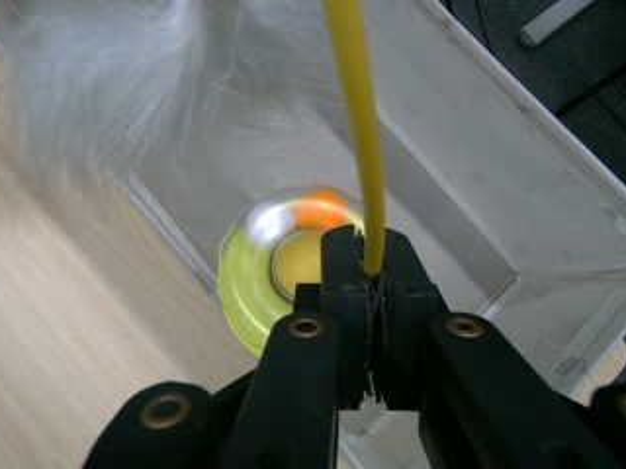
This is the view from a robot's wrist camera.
Which one is closer up, the surface at (335,114) or the surface at (470,374)?
Answer: surface at (470,374)
Depth reading at the surface at (241,350), in cm? Leave out the unit.
Answer: 44.2
For the log: distance between the surface at (501,276) and the surface at (159,301), in cm? Leave out the unit.
Answer: 37.7
Need depth of the surface at (124,122) from the camera. [cm] Leave out the unit.
Answer: 47.2
Estimate how far from the lens the surface at (34,206) is. [cm] Leave out the unit.
Answer: 45.0
How far does the surface at (159,301) lie from the point of view of this shot, in cm? Leave out the unit.
Answer: 44.3
Give the depth of the surface at (501,276) relative to the camera. [cm] Leave out the unit.
Answer: 48.0
